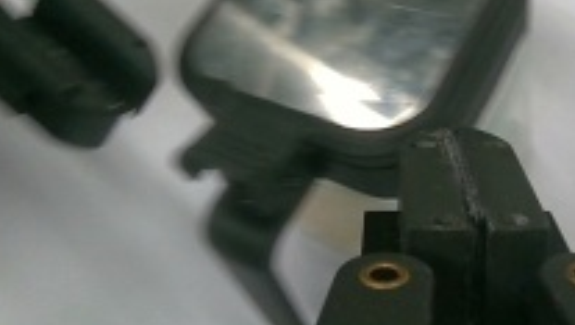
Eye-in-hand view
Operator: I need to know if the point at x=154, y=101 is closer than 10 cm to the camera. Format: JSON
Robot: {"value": false}
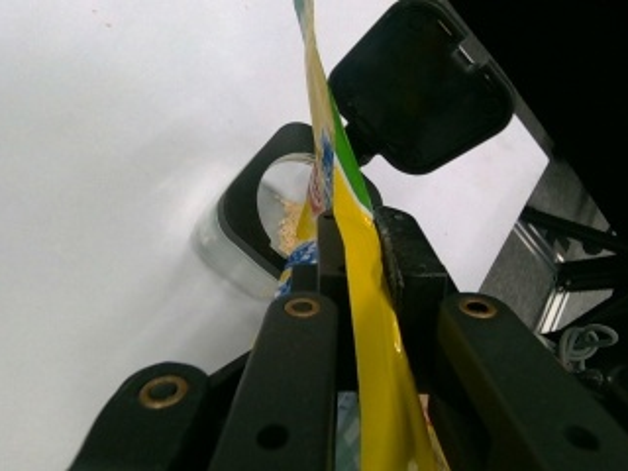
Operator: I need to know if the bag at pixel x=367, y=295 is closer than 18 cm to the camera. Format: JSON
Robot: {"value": true}
